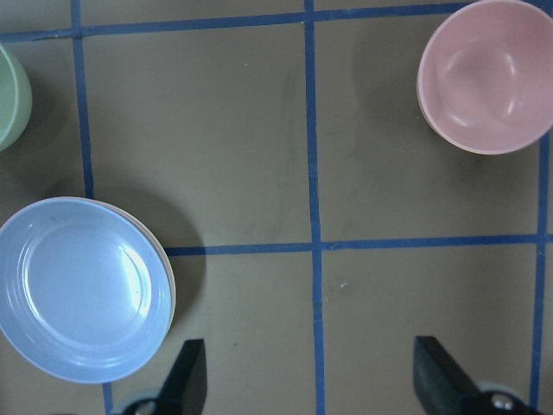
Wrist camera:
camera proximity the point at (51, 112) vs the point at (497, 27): The point at (497, 27)
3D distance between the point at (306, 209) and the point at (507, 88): 233 millimetres
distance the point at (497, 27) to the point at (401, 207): 192 millimetres
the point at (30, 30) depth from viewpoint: 423 millimetres
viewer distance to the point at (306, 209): 432 millimetres
